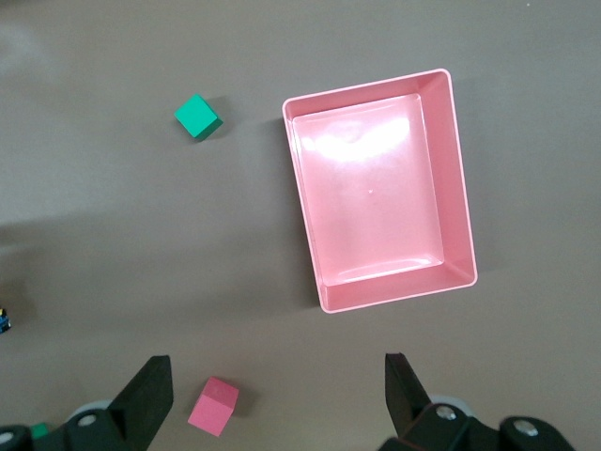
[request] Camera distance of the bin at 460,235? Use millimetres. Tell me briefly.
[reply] About 576 millimeters.
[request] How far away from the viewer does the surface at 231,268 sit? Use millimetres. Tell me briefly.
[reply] I'd say 644 millimeters.
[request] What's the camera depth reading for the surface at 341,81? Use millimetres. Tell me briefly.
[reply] 597 millimeters, roughly.
